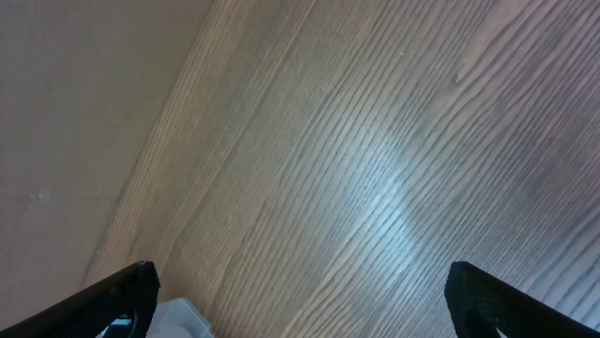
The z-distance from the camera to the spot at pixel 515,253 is 0.29 m.
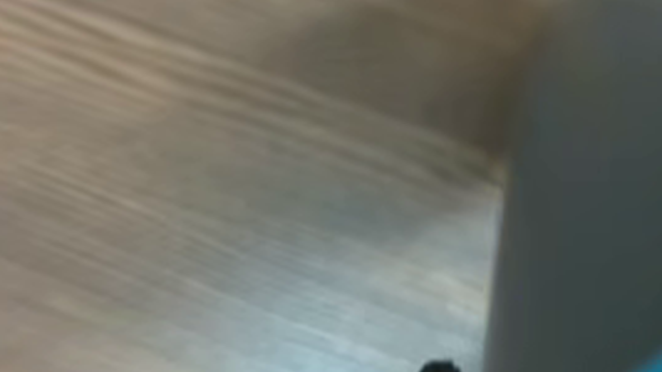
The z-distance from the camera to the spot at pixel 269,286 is 0.35 m.
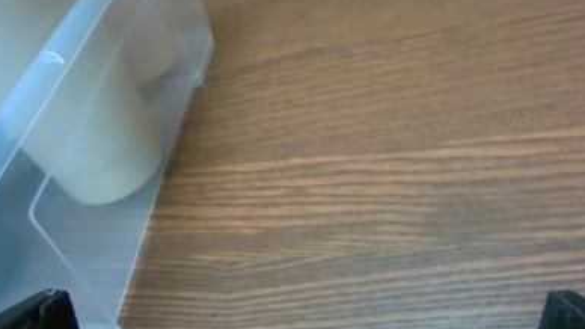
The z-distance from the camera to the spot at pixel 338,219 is 0.27 m.
